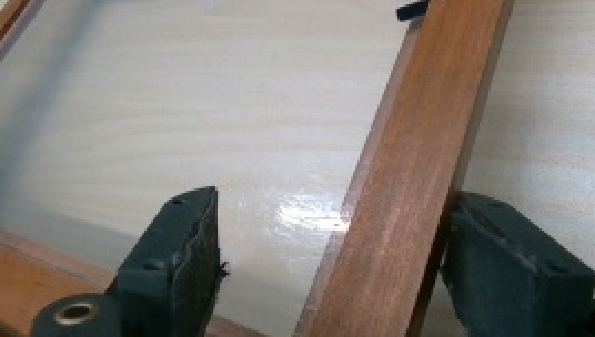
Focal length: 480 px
<question>Taking the surface at x=127, y=311 as the closer one, how much farther is the surface at x=585, y=229? Answer in a sentence.</question>
<answer>The depth of the surface at x=585, y=229 minus the depth of the surface at x=127, y=311 comes out to 5.1 cm.</answer>
<question>Work out how far the surface at x=69, y=233 is from the camera's viewpoint. Answer in a sentence.</question>
<answer>The surface at x=69, y=233 lies at roughly 20.9 cm from the camera.</answer>
<question>How far is the surface at x=296, y=264 from me, looking through this camera? Answer in a sentence.</question>
<answer>The surface at x=296, y=264 lies at roughly 15.1 cm from the camera.</answer>
<question>Checking: how far is the surface at x=585, y=229 from the surface at x=216, y=176? Answer in a sentence.</question>
<answer>The surface at x=216, y=176 lies at a distance from the surface at x=585, y=229 of about 12.1 cm.</answer>
